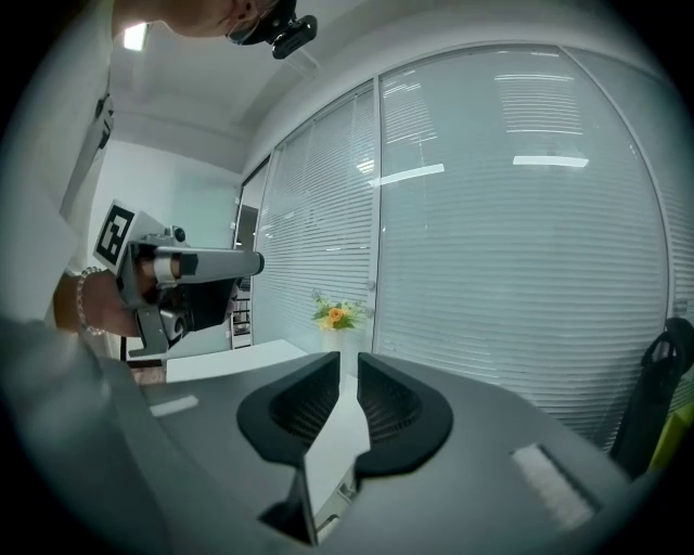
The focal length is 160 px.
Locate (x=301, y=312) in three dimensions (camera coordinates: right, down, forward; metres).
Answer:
(-0.238, 0.208, 0.807)

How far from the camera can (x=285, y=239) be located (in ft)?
3.17

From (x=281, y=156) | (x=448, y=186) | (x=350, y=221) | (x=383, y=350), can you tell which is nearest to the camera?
(x=448, y=186)

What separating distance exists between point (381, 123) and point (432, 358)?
0.99 m

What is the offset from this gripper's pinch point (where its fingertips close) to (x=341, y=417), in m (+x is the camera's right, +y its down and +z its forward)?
(-0.014, 0.359, 0.266)

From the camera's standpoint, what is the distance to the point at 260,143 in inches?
59.32

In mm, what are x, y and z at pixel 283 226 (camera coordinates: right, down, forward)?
(-420, -300, 999)

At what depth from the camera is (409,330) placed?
0.50 metres

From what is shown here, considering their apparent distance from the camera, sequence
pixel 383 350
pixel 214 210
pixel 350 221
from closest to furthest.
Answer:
pixel 383 350 < pixel 350 221 < pixel 214 210

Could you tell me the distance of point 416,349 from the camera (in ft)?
1.56

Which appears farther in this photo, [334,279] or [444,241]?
[334,279]

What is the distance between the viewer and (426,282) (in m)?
0.48

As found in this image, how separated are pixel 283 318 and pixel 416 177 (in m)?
0.95

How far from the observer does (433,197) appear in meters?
0.47

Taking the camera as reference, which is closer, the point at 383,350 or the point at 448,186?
the point at 448,186

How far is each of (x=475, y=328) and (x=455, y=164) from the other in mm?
516

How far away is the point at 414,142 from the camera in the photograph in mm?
511

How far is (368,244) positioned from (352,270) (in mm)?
118

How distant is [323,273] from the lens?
0.74 metres

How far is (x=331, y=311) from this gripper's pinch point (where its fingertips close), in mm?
357

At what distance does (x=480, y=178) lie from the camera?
0.38 metres

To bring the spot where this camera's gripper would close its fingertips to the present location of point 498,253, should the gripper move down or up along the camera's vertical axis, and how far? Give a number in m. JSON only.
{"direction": "up", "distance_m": 0.105}

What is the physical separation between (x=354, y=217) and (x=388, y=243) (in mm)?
201

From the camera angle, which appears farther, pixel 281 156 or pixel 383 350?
pixel 281 156

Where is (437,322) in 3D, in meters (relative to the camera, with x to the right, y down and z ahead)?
(0.267, 0.151, 0.446)

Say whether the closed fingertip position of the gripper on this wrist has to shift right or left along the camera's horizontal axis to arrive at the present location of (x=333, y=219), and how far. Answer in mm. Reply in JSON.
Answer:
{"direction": "left", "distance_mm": 63}

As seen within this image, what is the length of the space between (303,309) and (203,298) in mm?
689
